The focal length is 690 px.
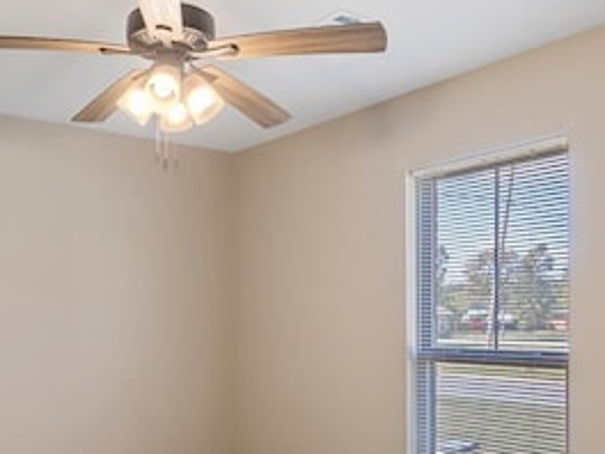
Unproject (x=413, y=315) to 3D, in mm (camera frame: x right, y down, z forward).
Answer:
(535, 455, 3530)

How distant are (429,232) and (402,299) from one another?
0.35 meters

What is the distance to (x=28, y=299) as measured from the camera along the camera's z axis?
3.65 metres

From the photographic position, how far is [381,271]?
3.66m

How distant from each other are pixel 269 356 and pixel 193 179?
4.08 feet

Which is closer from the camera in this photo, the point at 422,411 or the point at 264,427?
the point at 422,411

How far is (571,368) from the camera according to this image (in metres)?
2.89

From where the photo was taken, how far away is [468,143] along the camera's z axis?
11.0 ft

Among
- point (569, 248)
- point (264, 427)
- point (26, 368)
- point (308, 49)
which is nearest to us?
point (308, 49)

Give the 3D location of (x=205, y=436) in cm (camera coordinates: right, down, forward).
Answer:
(-64, 137, 432)

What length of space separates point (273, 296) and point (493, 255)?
147 cm

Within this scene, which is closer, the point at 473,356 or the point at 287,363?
the point at 473,356

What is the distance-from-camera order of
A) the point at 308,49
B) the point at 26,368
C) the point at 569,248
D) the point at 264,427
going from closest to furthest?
the point at 308,49, the point at 569,248, the point at 26,368, the point at 264,427

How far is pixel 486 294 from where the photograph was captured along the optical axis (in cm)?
329

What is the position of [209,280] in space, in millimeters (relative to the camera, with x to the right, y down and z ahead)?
(-624, 364, 4497)

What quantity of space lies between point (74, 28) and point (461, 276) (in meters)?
2.05

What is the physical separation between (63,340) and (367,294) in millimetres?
1731

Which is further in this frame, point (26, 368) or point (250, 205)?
point (250, 205)

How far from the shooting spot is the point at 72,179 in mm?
3913

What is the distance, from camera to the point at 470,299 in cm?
336

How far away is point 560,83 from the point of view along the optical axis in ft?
10.0

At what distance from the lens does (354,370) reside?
3.74 m

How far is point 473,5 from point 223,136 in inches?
74.3
